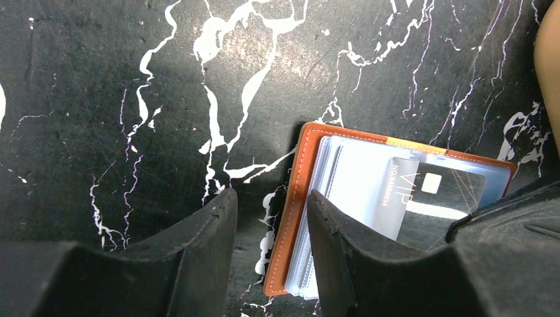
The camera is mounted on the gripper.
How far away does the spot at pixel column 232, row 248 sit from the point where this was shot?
Somewhere near 133 millimeters.

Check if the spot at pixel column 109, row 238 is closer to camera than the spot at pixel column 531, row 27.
Yes

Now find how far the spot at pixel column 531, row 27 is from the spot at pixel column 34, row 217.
Just about 301 millimeters.

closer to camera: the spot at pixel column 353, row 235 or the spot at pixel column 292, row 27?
the spot at pixel column 353, row 235

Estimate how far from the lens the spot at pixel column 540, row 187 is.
Roughly 153 millimeters.

